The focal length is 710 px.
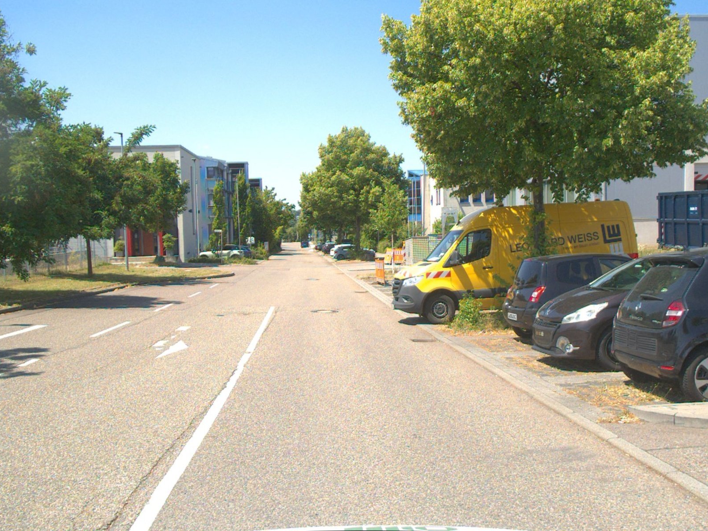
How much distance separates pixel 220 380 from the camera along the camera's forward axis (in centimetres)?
964

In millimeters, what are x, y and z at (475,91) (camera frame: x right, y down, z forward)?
(2214, -3023, 13001)

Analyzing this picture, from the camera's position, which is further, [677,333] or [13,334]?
[13,334]

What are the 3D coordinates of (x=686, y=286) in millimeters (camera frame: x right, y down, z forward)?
(3442, 207, 7347)

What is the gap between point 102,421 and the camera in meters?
7.17

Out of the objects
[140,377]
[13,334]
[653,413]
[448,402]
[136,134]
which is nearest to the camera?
[653,413]

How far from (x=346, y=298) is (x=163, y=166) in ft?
114

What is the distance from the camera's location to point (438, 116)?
544 inches

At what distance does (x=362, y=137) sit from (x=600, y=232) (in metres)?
48.3

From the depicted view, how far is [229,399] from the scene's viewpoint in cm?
836

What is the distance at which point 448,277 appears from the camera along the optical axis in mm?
16522

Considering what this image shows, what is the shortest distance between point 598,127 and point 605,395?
6567 millimetres

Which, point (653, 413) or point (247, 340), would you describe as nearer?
point (653, 413)

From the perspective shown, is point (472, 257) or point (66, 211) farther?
point (66, 211)

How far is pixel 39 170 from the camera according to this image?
20.3 metres

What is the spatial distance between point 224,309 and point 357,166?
153ft

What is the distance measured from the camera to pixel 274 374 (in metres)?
10.1

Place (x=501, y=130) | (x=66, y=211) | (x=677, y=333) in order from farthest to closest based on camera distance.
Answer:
(x=66, y=211) → (x=501, y=130) → (x=677, y=333)

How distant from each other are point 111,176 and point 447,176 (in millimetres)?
24764

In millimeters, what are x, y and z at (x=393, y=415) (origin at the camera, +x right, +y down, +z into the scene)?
(400, 1463, 7306)

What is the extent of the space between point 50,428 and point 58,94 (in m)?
17.4

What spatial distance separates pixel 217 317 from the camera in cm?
1928

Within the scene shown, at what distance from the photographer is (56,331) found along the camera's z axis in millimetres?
16004
